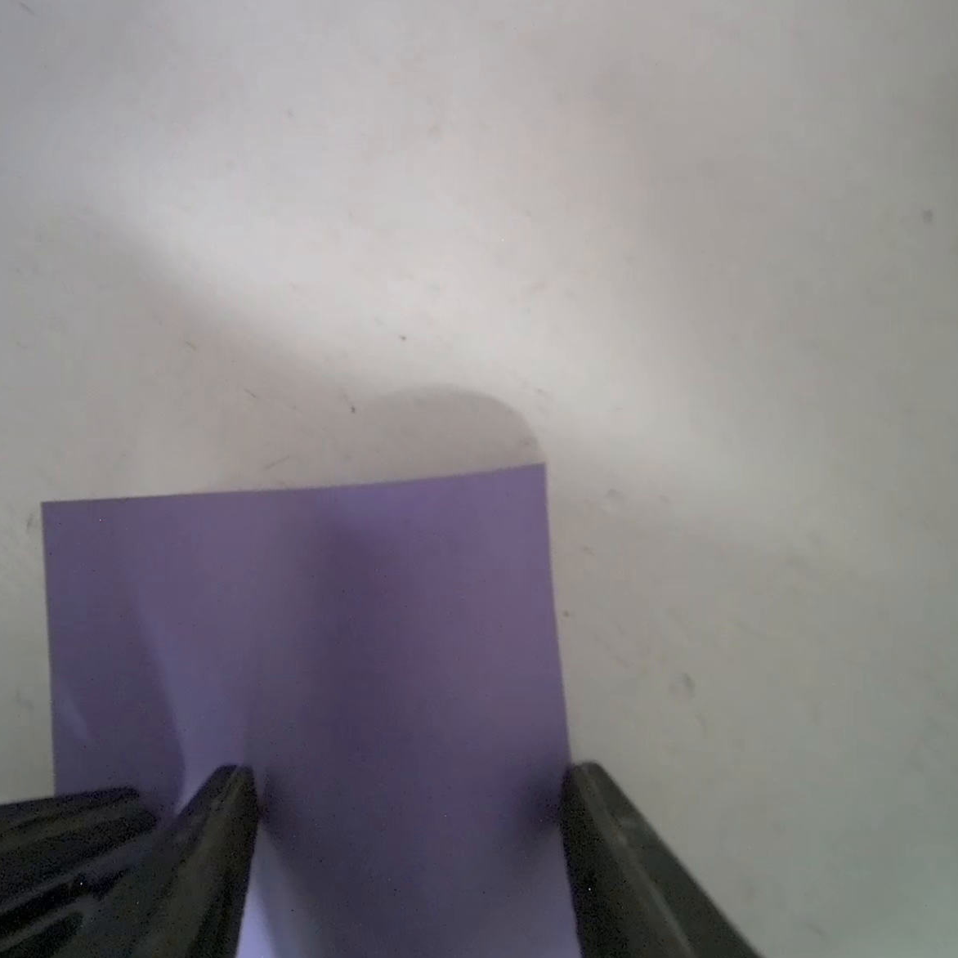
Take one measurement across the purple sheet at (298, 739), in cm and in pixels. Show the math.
Actual span ≈ 9.1 cm
Edges: (55, 758), (564, 719)
Span in the image = √((564 − 55)² + (758 − 719)²) = 510 px
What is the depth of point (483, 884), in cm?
8.4
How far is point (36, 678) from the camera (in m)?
0.10
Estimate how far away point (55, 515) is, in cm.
10.0
